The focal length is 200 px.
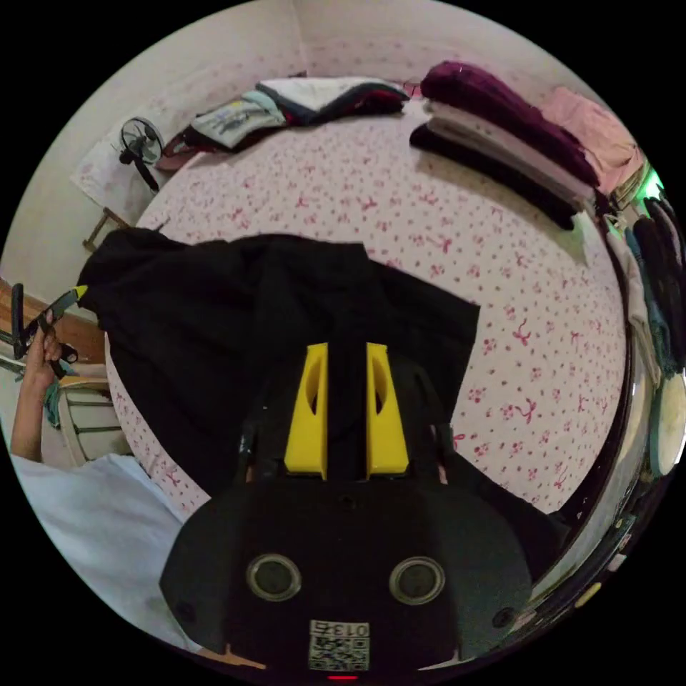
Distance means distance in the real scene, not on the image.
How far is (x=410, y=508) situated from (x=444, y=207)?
30.2cm

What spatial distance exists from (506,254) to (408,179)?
171 mm

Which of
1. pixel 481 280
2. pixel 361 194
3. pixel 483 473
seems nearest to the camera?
pixel 483 473

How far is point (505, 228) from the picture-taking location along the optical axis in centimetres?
19.3

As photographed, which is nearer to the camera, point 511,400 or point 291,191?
point 511,400

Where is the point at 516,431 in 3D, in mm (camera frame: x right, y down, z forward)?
(173, 85, 148)

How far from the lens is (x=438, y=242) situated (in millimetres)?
195

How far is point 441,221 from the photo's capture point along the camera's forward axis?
0.201 metres

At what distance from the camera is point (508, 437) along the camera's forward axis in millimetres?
148

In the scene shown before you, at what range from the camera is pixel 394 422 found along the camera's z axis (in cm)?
7.3

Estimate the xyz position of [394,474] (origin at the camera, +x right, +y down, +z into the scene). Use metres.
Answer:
(0.016, 0.042, 0.058)

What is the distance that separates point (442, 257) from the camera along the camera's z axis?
191 mm

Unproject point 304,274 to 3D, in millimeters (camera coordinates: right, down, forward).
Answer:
(-39, -70, 183)

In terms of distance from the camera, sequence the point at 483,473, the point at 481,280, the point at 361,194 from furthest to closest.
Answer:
the point at 361,194 > the point at 481,280 > the point at 483,473

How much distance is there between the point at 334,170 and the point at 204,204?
24.4cm

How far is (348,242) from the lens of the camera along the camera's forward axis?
8.02 inches

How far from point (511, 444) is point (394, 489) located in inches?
7.57

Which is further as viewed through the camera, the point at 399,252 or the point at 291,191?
the point at 291,191

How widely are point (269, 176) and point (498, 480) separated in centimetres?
52.4

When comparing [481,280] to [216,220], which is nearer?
[481,280]

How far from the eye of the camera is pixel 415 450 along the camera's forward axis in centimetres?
6.3

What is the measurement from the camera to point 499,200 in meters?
0.204

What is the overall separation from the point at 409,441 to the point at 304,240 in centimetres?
21.9
